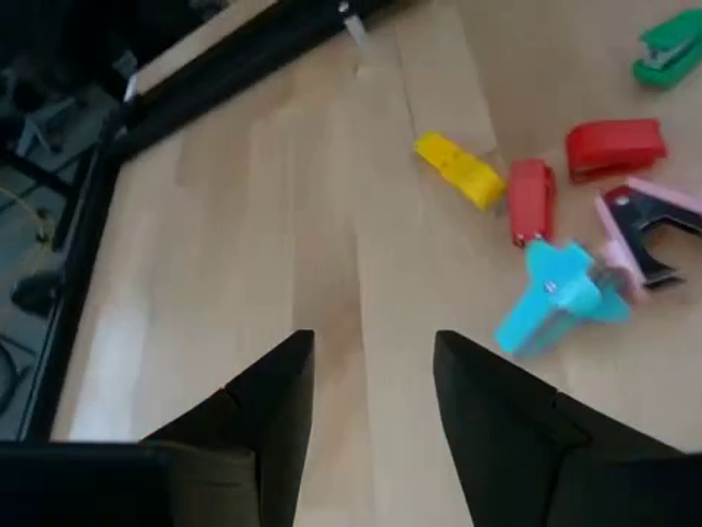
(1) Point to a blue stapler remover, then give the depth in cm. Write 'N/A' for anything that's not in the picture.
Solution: 559,297, 18.1cm
